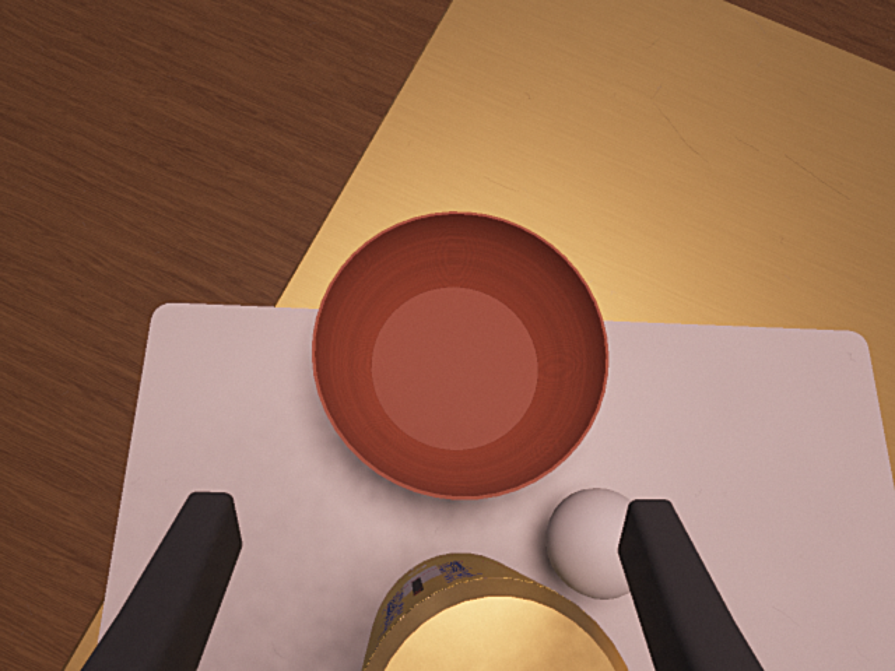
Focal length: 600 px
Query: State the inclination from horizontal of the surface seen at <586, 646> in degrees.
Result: 1
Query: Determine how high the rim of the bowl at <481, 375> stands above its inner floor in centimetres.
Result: 3.4
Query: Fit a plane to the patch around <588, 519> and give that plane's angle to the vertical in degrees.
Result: 52
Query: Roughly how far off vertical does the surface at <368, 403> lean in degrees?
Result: 40
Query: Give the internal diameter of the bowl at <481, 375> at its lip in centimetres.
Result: 11.7
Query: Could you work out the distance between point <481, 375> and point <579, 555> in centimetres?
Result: 8.7
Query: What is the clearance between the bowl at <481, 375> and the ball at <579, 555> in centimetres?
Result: 1.8
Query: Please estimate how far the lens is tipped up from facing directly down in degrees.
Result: 17
